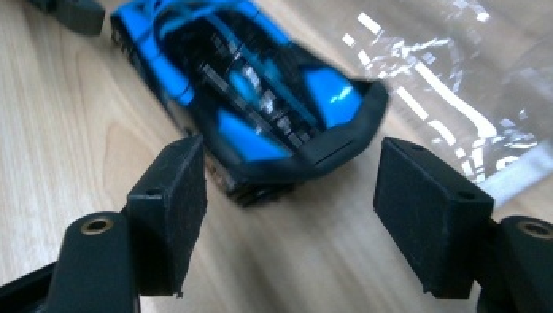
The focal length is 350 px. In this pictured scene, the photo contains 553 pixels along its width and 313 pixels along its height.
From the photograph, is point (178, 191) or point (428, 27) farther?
point (428, 27)

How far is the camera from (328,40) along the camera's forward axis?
19.3cm

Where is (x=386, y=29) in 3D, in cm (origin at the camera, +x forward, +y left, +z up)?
(20.0, -6.3, 7.3)

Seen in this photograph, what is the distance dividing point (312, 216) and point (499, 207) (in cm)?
7.5

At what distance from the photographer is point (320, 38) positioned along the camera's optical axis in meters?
0.193

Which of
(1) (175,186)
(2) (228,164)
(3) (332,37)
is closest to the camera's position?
(1) (175,186)

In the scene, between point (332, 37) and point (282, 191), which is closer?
point (282, 191)

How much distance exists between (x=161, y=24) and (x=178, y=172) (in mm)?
109

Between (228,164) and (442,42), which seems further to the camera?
(442,42)

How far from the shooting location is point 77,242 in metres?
0.059

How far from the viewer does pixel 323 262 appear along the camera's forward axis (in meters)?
0.126

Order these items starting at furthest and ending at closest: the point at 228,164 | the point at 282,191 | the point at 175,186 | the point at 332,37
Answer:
the point at 332,37 → the point at 282,191 → the point at 228,164 → the point at 175,186

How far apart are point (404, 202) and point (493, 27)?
174 mm

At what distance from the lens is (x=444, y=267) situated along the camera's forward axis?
7.4 cm

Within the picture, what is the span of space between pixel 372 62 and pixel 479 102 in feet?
0.179

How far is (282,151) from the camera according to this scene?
119 millimetres

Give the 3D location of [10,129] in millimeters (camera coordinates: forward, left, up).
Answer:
(150, 122, 12)

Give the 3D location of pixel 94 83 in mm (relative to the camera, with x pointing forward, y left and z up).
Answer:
(167, 92, 37)

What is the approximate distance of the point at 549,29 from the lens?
20.6 cm

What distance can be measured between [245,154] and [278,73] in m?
0.039

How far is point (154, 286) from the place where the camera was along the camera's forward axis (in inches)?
2.70

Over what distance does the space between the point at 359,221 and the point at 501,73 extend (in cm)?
11.9

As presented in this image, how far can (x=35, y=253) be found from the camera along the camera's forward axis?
0.121 metres
